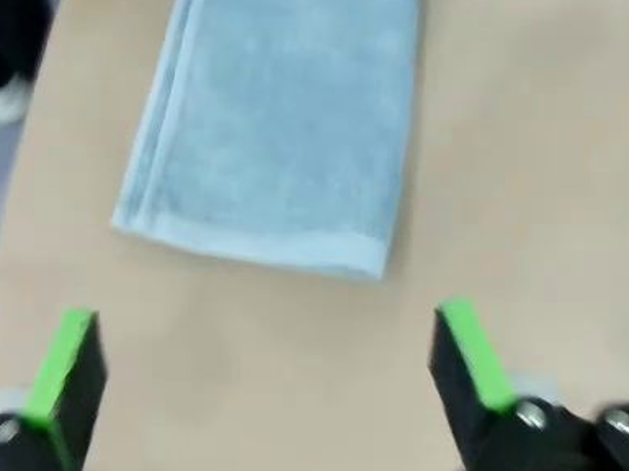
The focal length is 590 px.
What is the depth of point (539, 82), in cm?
38.0
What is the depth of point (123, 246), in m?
0.372
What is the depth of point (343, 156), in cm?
37.4
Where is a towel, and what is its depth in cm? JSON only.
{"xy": [296, 41], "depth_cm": 40.1}
